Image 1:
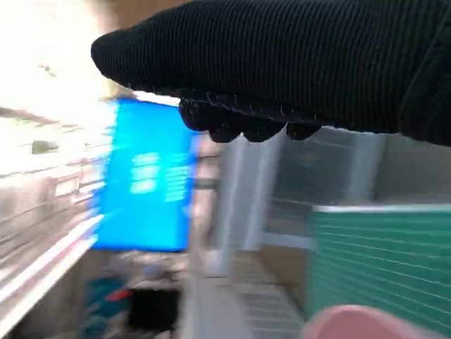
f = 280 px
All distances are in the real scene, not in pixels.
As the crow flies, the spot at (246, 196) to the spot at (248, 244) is 2.3 inches.
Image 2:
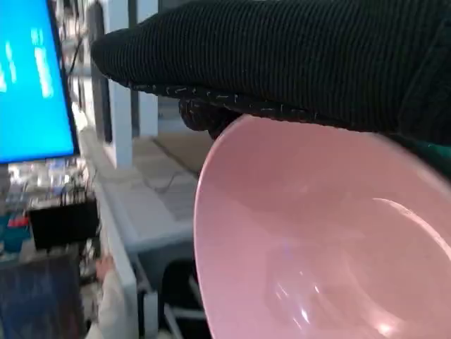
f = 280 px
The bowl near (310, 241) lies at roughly 7.6 inches from the camera.
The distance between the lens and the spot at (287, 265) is 7.8 inches.
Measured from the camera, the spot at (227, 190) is 6.7 inches away.
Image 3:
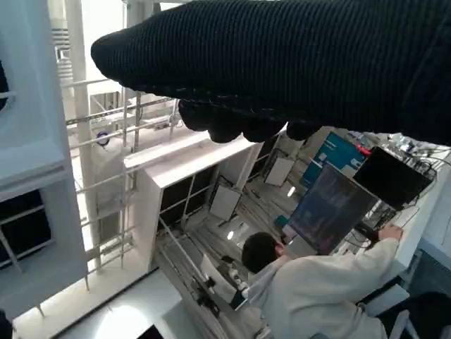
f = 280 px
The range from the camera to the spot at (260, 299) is 43.5 inches.
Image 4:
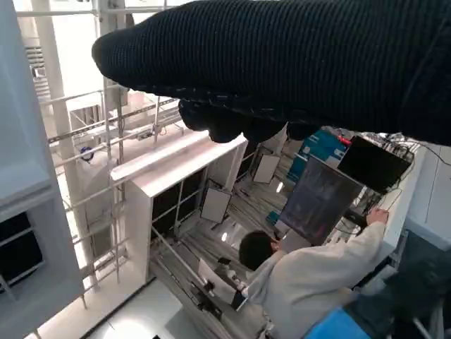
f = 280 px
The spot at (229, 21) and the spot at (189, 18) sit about 0.5 inches from each other.
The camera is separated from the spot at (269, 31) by 2.4 inches.
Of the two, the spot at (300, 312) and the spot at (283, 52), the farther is the spot at (300, 312).
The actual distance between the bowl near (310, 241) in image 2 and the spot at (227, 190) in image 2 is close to 2.8 inches.
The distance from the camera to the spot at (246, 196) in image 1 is 13.0 inches.
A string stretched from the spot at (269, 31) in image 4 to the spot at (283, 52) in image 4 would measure 0.2 inches.
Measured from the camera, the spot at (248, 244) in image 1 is 13.2 inches away.
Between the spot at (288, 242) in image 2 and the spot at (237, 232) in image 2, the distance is 1.5 inches.
